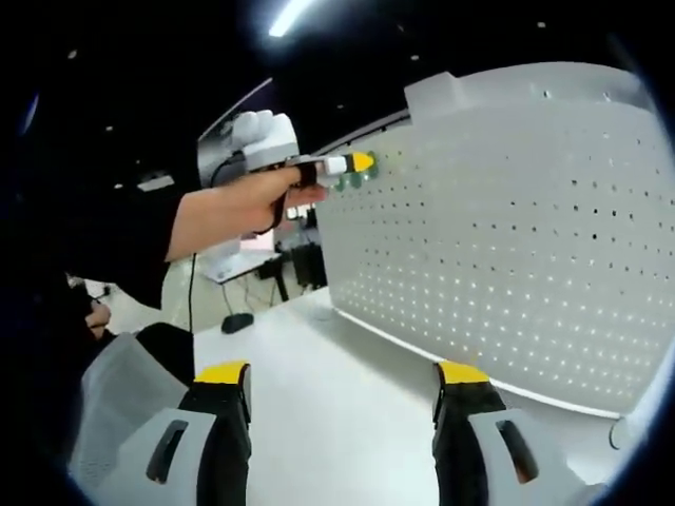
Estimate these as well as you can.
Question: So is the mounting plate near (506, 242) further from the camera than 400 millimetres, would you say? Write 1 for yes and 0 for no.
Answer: 0

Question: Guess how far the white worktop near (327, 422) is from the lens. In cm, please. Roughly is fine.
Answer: 25 centimetres

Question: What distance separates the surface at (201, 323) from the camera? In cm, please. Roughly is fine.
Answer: 245 centimetres

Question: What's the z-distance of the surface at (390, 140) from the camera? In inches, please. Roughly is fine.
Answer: 11 inches

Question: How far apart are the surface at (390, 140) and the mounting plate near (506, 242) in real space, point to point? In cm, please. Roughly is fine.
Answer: 21 centimetres

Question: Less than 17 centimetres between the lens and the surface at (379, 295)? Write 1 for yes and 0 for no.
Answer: 0

